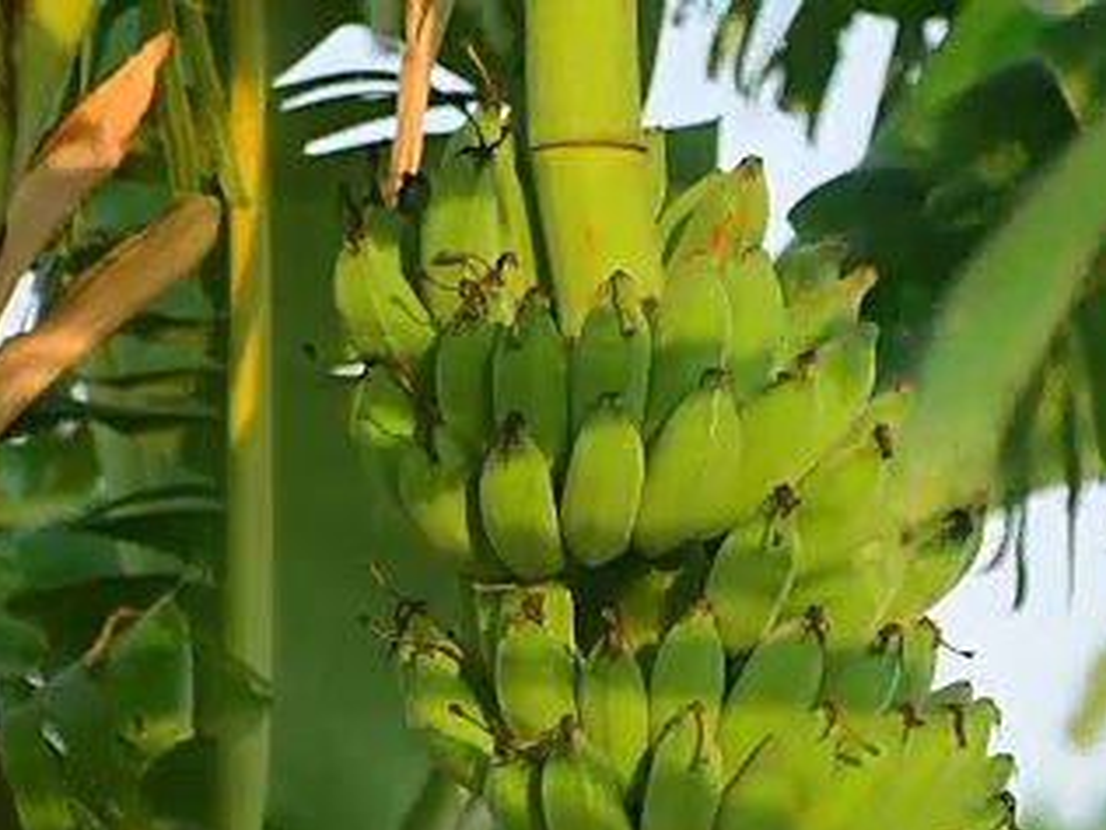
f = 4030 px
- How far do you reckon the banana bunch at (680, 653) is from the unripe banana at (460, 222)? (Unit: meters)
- 0.28 metres.
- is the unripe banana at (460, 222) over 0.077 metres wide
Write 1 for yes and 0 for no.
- 0
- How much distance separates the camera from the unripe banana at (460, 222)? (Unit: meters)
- 2.25 metres.
